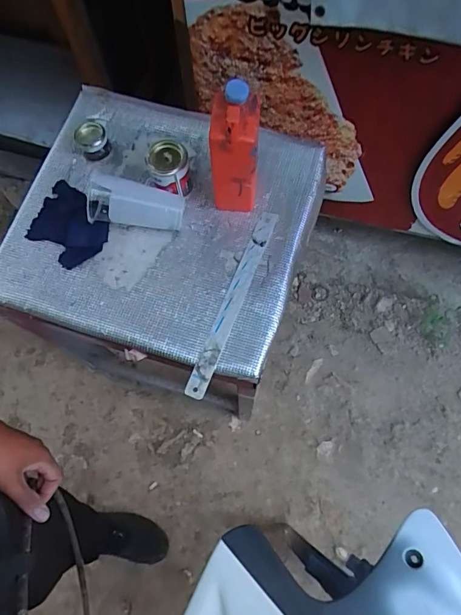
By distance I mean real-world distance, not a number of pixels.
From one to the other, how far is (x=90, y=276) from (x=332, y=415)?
2.938 ft

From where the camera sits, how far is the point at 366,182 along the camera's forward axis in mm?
1115

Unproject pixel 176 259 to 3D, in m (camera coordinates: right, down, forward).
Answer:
(-0.094, -0.082, 0.741)

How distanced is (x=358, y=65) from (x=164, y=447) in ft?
3.690

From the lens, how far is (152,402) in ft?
4.525

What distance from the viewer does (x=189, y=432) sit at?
1.343m

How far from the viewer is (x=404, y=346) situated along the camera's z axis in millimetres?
1365

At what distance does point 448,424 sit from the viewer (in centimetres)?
128.2

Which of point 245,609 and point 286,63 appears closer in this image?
point 245,609

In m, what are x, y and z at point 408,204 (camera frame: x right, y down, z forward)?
(0.476, -0.276, 1.148)

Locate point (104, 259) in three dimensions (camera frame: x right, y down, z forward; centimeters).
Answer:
(-21.9, -8.4, 74.6)

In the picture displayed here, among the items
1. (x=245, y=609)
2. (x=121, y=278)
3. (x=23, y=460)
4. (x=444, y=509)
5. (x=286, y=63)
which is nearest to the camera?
(x=245, y=609)

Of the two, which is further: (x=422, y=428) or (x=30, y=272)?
(x=422, y=428)

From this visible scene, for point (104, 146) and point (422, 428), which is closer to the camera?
point (104, 146)

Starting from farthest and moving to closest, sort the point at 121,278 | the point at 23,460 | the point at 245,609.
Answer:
the point at 121,278, the point at 23,460, the point at 245,609

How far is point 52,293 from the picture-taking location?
73.4 cm

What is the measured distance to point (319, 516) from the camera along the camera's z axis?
4.058 feet

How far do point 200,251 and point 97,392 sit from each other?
0.839 m

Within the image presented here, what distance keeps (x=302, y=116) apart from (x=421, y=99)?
0.249 metres

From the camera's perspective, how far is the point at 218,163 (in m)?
0.651

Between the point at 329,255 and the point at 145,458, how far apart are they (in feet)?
2.854

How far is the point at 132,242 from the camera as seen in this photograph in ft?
2.448

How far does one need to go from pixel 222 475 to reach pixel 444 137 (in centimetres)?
105.6
